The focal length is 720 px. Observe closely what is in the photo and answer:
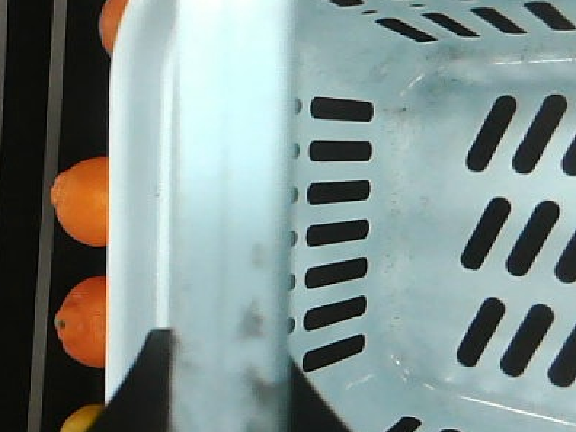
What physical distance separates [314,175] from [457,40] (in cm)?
7.4

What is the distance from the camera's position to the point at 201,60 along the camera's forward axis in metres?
0.08

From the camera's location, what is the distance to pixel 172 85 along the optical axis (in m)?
0.20

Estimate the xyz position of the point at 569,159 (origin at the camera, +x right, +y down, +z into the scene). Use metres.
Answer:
(0.106, -0.022, 0.291)

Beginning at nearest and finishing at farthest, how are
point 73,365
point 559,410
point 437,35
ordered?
1. point 437,35
2. point 559,410
3. point 73,365

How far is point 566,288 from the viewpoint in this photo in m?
0.30

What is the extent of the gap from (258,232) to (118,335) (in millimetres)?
152

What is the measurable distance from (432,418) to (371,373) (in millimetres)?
30

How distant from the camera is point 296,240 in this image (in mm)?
286

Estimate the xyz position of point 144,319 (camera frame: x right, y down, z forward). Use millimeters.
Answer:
(-43, 31, 215)

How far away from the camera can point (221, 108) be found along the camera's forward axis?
0.07m

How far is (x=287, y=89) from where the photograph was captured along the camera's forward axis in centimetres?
7.5

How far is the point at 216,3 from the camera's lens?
76 millimetres

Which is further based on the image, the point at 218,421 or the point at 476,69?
the point at 476,69

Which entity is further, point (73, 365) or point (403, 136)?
point (73, 365)

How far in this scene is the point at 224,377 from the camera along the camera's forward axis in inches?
3.01

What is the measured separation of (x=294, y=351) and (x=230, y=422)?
217 millimetres

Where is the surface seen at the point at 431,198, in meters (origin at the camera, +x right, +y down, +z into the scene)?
(0.060, -0.008, 0.318)

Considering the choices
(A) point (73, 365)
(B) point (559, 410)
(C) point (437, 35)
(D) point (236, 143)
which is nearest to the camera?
(D) point (236, 143)

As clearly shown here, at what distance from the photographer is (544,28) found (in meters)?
0.26

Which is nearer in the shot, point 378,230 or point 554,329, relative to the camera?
point 554,329

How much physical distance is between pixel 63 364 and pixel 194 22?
0.77 m

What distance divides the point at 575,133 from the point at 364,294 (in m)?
0.10
